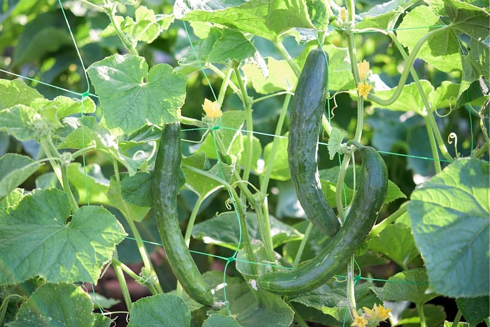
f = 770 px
Distance of the cucumber seen at [308, 142] from the lens (metres)?
approximately 0.918 meters
Ranking the green stem seen at [425, 103] and the large green leaf seen at [231, 231] by distance from the camera, which comes out farther?
the large green leaf
Tell me: the surface at [306, 161] or the surface at [213, 231], which is nearer the camera?
the surface at [306, 161]
Where along the depth axis is the surface at [373, 169], counting from the camera (metres)?
approximately 0.901 meters
Find the depth of the surface at [462, 180]. I need it in metres.
approximately 0.846 meters
